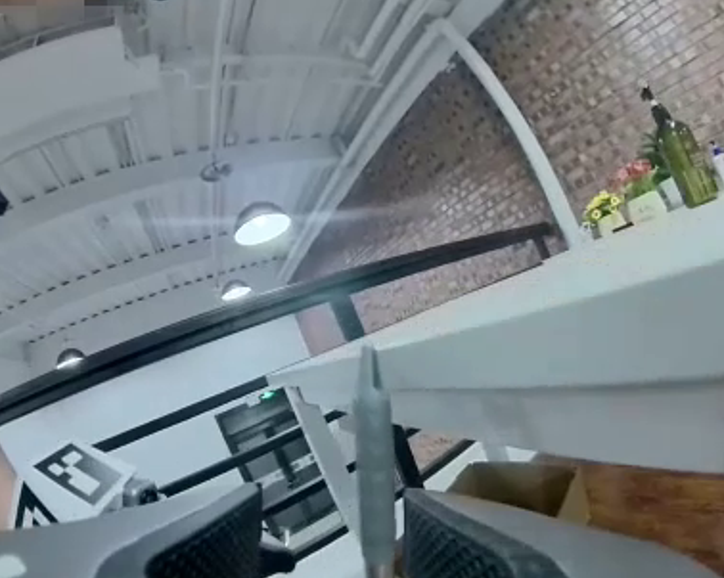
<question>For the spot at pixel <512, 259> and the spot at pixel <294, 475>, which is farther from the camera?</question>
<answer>The spot at pixel <294, 475>.</answer>
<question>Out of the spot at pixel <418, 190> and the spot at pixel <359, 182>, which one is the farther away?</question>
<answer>The spot at pixel <359, 182>.</answer>
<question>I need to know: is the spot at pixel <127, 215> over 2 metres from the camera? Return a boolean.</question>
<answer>True</answer>
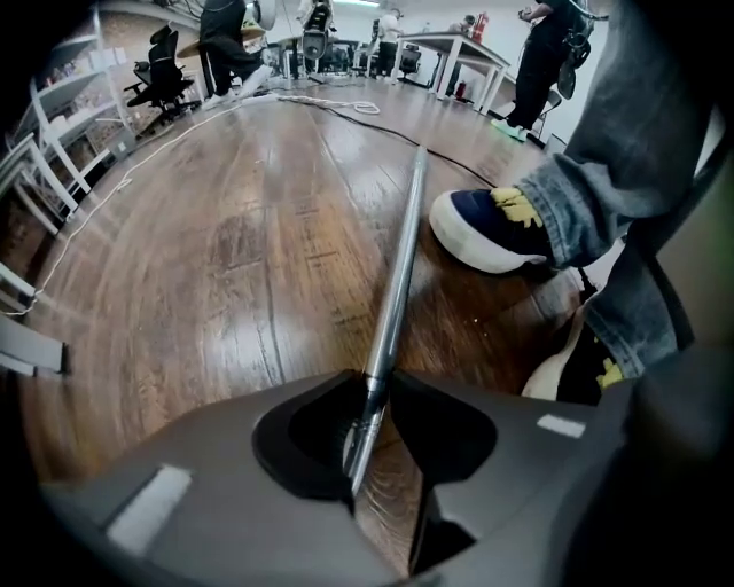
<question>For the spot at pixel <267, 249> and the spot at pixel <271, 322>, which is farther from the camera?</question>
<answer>The spot at pixel <267, 249>.</answer>
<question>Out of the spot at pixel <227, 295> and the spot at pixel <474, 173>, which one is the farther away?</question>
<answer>The spot at pixel <474, 173>.</answer>
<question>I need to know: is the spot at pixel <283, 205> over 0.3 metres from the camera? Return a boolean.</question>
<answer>False</answer>
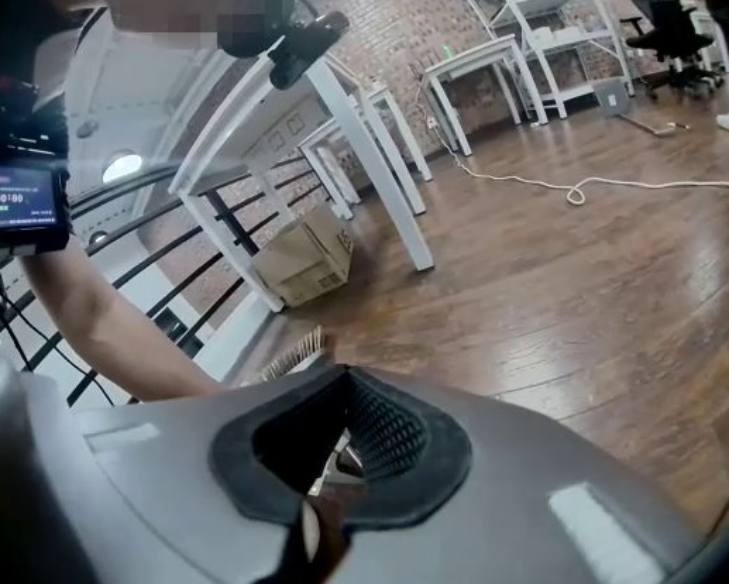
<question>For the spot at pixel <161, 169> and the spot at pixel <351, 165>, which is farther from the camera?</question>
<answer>The spot at pixel <351, 165>.</answer>
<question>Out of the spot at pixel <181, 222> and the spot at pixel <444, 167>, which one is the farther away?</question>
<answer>The spot at pixel <181, 222>.</answer>
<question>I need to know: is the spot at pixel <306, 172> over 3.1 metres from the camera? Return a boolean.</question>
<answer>False</answer>
